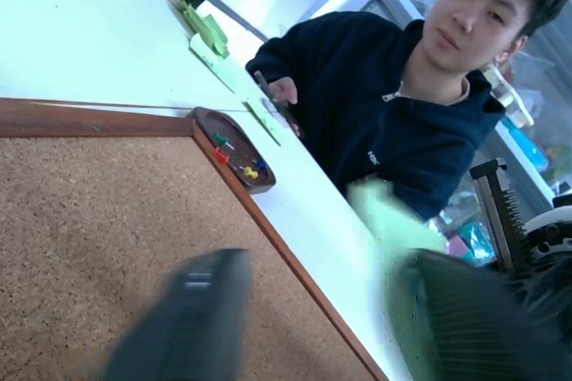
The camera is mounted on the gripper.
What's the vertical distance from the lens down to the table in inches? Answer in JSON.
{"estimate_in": 5.1}
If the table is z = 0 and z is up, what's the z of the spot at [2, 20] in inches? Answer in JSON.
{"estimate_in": 0.0}
